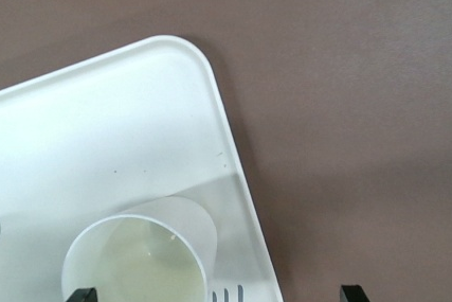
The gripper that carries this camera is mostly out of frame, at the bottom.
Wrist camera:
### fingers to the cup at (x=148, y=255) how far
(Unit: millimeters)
139 millimeters

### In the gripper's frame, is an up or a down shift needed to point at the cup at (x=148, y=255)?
down

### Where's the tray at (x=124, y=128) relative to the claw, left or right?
left

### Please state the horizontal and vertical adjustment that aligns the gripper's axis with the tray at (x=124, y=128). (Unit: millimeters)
left: 72 millimeters and up: 56 millimeters

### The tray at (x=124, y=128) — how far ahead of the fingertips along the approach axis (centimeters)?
12.6 centimeters

